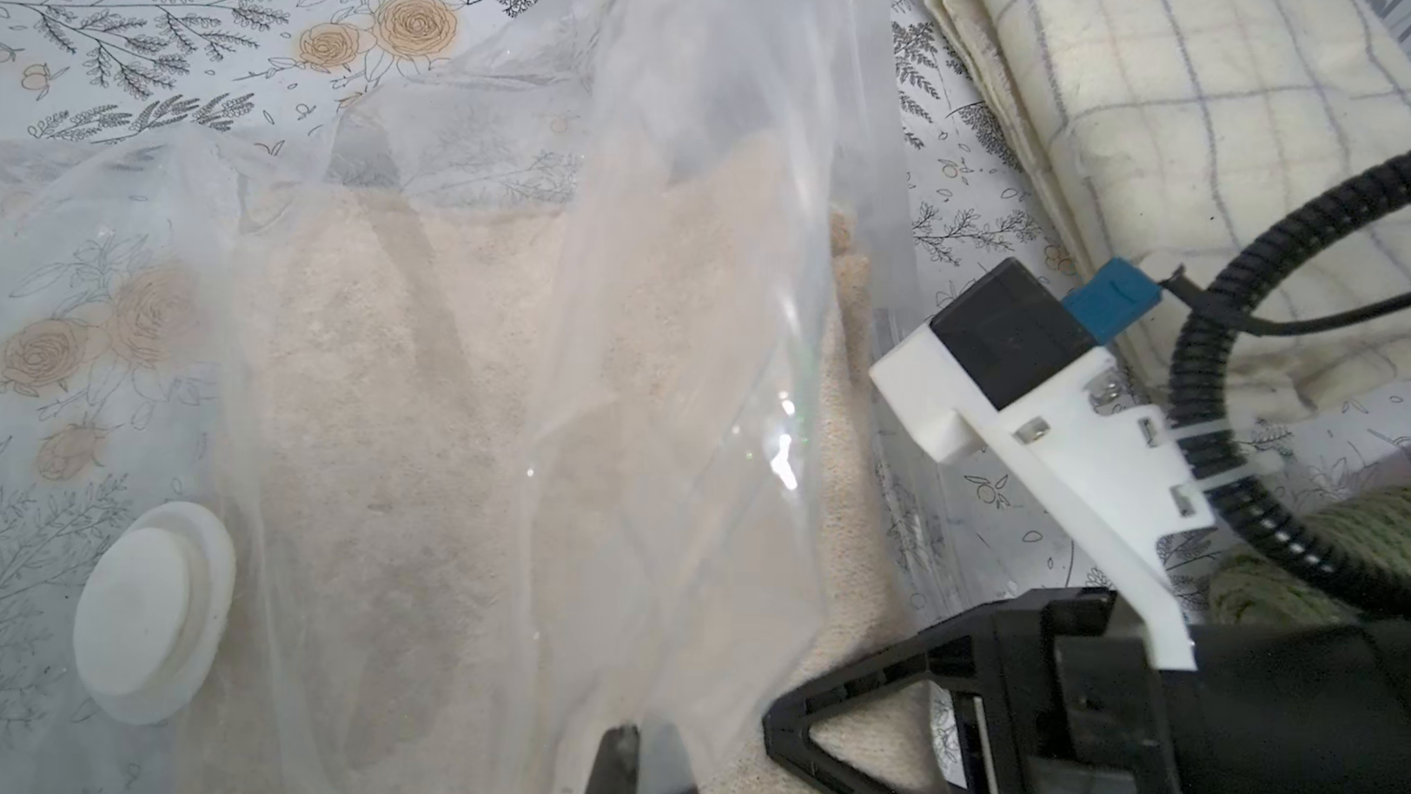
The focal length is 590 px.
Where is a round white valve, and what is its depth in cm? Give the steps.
Position in the image: (154, 614)
Endpoints: (85, 584), (222, 636)
Size in the image = √((222 − 85)² + (636 − 584)²) = 147 px
Real size ≈ 4.4 cm
Depth = focal length × real size ÷ size in the image = 590 × 4.4 ÷ 147 = 17.7 cm
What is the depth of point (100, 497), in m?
0.205
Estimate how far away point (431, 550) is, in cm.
20.0
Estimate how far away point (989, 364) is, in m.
0.151
